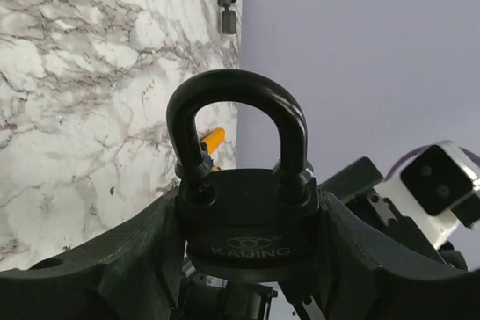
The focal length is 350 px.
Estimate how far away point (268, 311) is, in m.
0.52
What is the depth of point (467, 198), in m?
0.23
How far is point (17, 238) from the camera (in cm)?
26.9
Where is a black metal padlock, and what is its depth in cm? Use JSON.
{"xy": [249, 221], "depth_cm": 11.7}
